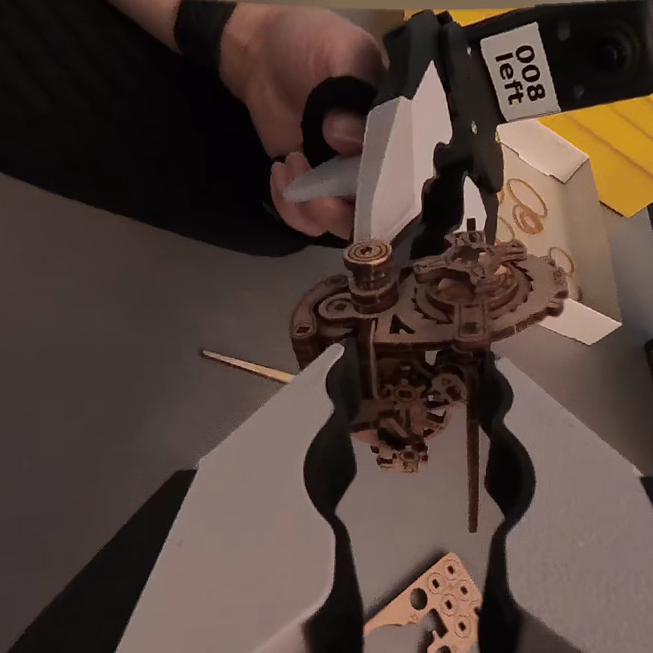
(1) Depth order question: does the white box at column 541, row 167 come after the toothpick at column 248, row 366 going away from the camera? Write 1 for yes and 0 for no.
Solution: 1
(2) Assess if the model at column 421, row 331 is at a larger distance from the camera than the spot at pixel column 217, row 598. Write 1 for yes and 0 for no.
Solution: 1
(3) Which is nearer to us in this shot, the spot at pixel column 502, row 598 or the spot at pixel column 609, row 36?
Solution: Going with the spot at pixel column 502, row 598.
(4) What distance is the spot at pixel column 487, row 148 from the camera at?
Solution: The depth is 26.5cm.
